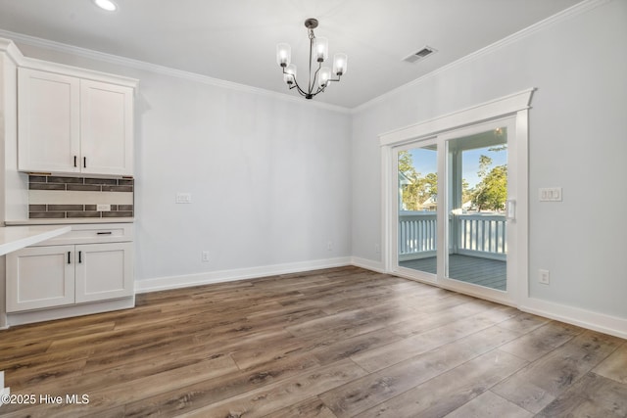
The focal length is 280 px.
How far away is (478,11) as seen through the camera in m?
2.49

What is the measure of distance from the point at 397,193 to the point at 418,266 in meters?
1.14

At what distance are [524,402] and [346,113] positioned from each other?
451cm

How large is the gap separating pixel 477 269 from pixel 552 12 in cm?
261

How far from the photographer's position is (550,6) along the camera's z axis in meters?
2.43

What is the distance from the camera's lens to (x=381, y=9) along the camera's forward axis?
8.08ft

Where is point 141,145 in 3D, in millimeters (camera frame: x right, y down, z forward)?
(-2078, -770, 3398)

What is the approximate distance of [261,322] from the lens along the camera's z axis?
251 centimetres

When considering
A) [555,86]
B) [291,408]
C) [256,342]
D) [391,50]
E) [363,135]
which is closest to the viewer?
[291,408]

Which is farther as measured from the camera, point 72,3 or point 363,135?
point 363,135

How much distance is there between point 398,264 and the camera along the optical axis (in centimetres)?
431

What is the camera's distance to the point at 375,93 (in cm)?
430

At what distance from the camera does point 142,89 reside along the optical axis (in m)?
3.42

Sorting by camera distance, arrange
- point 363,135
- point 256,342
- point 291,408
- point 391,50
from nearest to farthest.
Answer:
point 291,408, point 256,342, point 391,50, point 363,135

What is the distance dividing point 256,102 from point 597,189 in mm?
3938

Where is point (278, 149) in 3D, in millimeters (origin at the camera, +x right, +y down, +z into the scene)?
(-537, -923, 4344)

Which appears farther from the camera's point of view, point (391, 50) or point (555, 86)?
point (391, 50)

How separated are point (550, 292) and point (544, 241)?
1.55 feet

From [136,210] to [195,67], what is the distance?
1.91 meters

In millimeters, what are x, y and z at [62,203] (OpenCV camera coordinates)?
(-2667, -62, 2984)

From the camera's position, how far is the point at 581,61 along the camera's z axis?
2.43m

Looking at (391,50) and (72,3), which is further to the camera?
(391,50)

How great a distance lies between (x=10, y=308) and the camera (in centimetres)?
241
